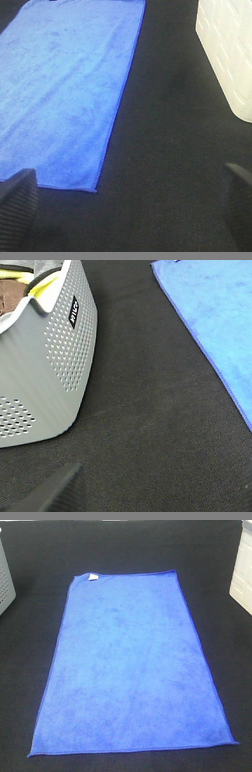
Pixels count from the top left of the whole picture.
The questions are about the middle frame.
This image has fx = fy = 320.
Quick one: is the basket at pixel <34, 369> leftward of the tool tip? Yes
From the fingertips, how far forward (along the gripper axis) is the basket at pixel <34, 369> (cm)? 23.6 cm
